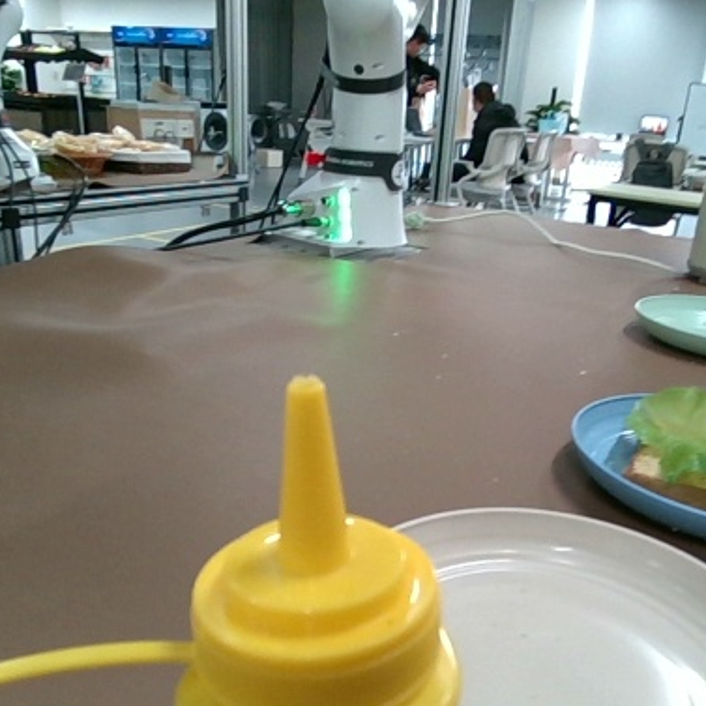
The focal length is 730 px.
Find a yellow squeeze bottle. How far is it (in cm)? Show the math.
Position in the image: (319, 688)
Edges: (191, 620), (439, 620)
Size in pixels = 439 − 191 = 248 px
Real size ≈ 3.5 cm
Depth = focal length × real size ÷ size in pixels = 730 × 3.5 ÷ 248 = 10.3 cm
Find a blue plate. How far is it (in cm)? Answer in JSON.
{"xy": [602, 439], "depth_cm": 50.1}
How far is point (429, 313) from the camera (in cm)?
82.2
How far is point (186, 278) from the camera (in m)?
0.879
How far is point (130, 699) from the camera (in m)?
0.273
